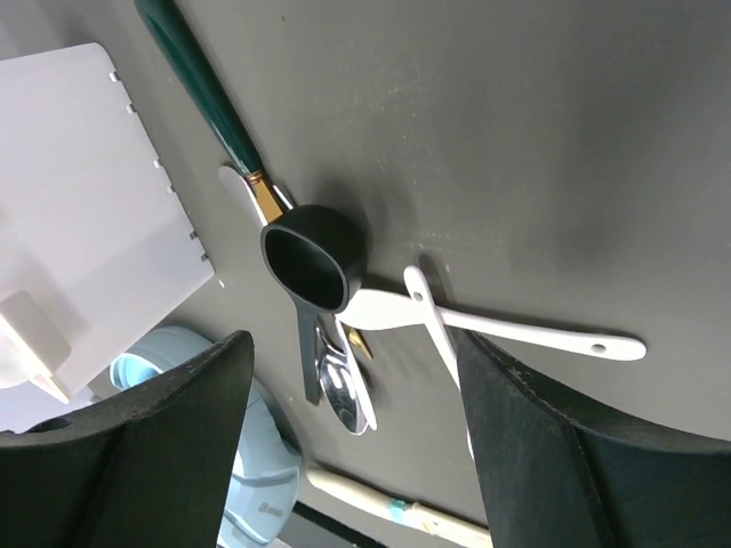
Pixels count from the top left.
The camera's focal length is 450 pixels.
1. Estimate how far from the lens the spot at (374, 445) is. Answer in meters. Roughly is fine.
0.31
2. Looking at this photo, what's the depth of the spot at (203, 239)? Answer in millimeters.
271
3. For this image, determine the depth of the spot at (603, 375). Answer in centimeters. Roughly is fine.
17
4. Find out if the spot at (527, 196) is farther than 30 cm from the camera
No
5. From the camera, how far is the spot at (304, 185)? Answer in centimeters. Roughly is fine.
20
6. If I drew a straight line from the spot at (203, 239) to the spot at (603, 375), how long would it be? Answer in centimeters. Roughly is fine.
22
